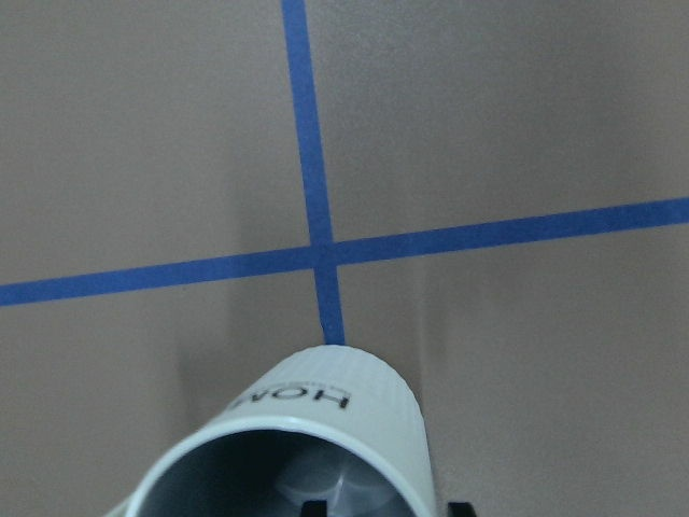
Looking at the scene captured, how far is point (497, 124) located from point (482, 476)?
148mm

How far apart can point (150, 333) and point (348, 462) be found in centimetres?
10.6

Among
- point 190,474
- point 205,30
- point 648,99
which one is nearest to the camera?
point 190,474

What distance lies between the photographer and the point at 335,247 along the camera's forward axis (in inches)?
8.46

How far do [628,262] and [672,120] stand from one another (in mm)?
58

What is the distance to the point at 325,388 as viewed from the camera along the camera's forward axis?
148 millimetres

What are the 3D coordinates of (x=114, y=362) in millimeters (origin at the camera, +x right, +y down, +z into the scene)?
(-107, 49, 231)

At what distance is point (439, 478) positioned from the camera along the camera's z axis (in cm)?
21.4

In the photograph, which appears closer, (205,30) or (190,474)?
(190,474)

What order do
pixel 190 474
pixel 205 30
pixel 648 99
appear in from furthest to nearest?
pixel 205 30 → pixel 648 99 → pixel 190 474

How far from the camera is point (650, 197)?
19.7 centimetres

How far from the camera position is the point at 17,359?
23.7cm

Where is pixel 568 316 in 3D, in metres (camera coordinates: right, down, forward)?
(0.091, 0.024, 0.204)

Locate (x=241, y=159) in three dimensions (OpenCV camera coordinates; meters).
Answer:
(-0.046, -0.042, 0.218)

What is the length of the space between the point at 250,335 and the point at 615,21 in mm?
198

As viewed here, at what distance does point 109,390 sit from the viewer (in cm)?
23.2

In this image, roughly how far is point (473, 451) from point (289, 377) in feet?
0.32

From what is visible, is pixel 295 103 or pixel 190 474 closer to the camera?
pixel 190 474

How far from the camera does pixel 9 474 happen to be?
24.1 centimetres

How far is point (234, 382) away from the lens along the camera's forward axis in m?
0.22

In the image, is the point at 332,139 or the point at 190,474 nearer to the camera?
the point at 190,474

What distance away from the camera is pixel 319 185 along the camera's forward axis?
0.703 ft

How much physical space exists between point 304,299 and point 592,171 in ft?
0.43
